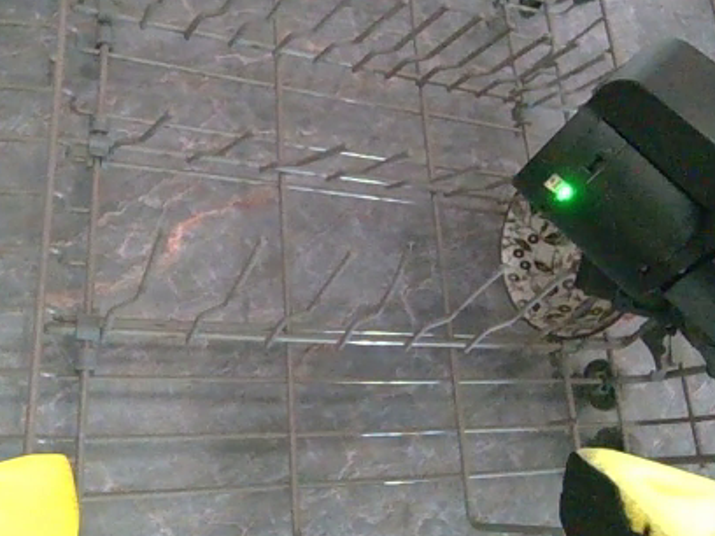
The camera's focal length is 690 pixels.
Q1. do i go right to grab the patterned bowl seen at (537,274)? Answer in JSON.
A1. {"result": true}

